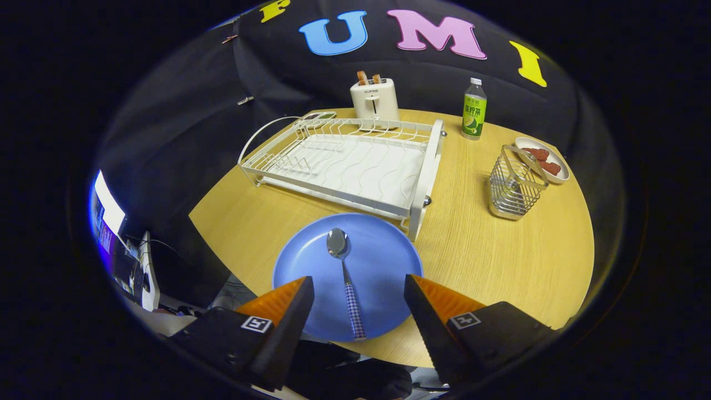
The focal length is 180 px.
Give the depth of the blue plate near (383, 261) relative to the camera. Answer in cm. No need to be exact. 24 centimetres
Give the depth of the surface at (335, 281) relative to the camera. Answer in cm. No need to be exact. 23 centimetres
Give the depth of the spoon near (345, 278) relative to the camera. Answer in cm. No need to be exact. 23 centimetres
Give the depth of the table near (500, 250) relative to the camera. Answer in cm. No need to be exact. 22 centimetres
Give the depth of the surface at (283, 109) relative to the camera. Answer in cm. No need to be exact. 86 centimetres
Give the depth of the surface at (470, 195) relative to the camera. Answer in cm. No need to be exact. 30 centimetres
